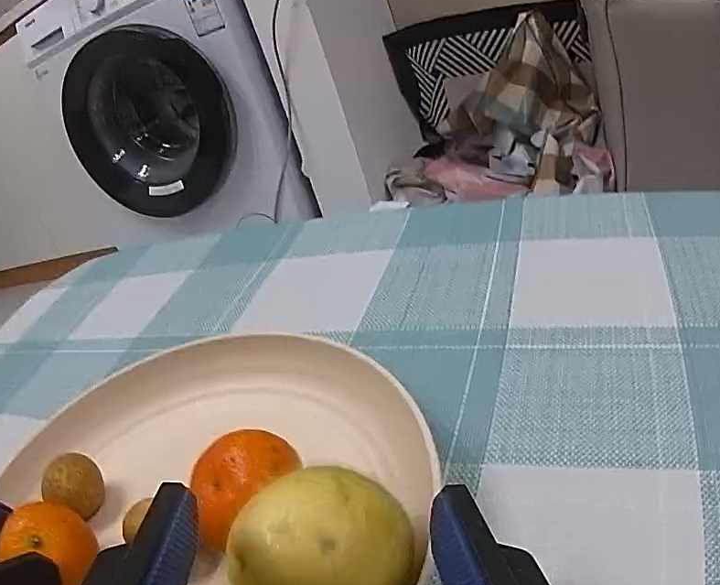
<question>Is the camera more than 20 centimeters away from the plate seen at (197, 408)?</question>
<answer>yes</answer>
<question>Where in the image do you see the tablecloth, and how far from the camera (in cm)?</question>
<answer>(700, 427), 16.8 centimeters</answer>
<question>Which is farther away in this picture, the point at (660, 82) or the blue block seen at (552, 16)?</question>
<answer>not in view</answer>
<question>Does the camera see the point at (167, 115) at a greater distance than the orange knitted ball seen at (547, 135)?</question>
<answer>no orange knitted ball in view</answer>
